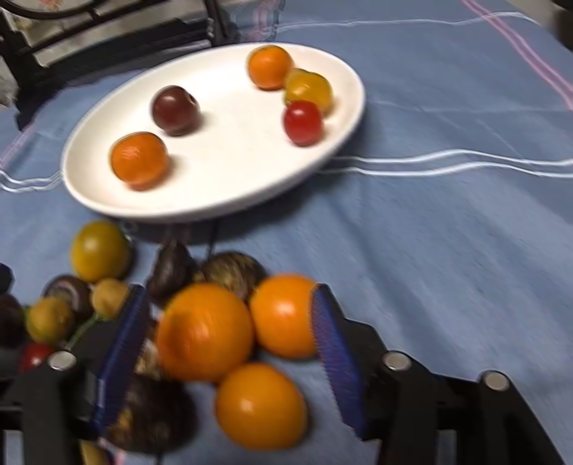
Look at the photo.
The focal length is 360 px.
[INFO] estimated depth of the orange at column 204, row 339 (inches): 5.1
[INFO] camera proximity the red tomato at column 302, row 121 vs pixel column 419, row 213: pixel column 419, row 213
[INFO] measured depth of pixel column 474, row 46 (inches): 12.9
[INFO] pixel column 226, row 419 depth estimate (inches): 4.8
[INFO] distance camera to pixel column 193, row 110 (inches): 11.1
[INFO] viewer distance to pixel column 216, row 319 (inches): 5.3
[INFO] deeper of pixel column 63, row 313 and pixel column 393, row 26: pixel column 393, row 26
